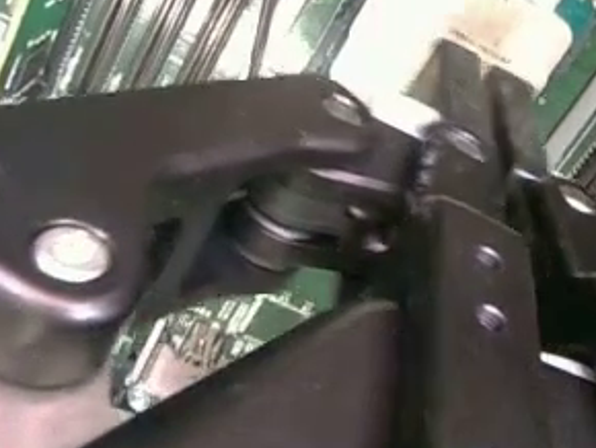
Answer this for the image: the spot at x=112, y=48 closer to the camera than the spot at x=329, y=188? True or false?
False
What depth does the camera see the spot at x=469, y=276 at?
9 cm
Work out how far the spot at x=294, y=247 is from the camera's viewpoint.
11 cm
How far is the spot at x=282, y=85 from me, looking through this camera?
11 cm
